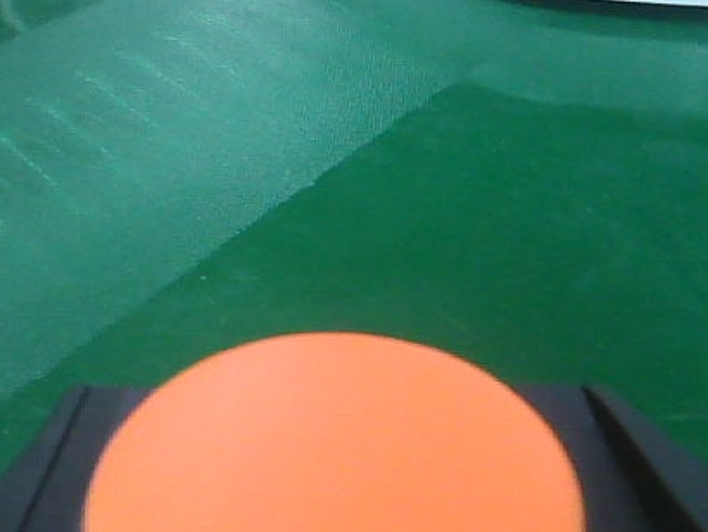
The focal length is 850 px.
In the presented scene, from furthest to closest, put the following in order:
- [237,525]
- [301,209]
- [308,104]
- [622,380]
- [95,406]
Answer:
[308,104]
[301,209]
[622,380]
[95,406]
[237,525]

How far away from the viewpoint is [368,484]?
0.259ft

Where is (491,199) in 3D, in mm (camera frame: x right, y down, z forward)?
(41, -20, 257)

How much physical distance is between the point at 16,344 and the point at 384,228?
0.343ft

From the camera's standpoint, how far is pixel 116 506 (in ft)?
0.254

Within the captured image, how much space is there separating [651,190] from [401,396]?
198 millimetres

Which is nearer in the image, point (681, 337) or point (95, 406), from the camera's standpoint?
point (95, 406)

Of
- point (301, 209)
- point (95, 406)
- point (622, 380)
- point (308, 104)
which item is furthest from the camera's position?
point (308, 104)

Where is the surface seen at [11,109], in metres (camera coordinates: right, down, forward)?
(-0.130, -0.059, 0.321)

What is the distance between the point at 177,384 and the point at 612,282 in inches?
6.36

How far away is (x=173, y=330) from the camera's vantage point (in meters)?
0.220

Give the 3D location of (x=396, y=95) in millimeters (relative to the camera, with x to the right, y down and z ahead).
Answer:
(16, -62, 310)

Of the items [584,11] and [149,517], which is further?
[584,11]

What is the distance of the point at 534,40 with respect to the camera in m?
0.349

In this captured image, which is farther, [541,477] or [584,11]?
[584,11]

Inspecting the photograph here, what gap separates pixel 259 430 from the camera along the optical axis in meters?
0.084

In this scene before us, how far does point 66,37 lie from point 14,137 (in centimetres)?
8.5

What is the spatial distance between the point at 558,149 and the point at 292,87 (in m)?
0.104

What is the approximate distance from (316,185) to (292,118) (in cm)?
4.4

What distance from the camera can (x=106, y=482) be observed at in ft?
0.264

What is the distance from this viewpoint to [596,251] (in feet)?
0.786

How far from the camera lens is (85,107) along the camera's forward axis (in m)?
0.313

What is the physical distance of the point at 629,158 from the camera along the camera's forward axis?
0.915ft
